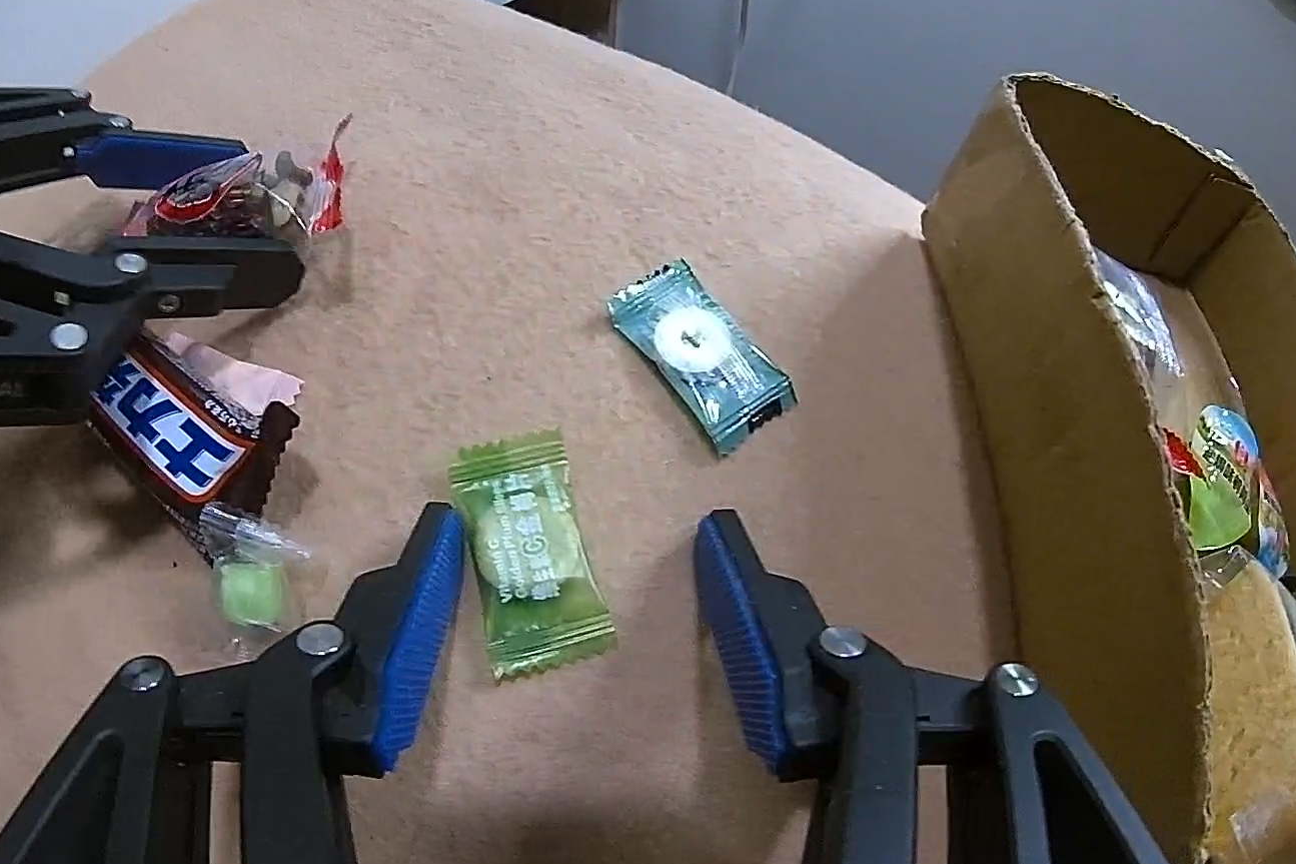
> Hey, how wide's the green candy at (535, 556) in cm?
I'd put it at 2.2 cm.
> Estimate depth: the green candy at (535, 556). (Unit: cm)
Estimated at 11.7 cm.
> What distance is the cardboard box at (1061, 355) from the camera at in cm?
I'd say 9.6 cm.
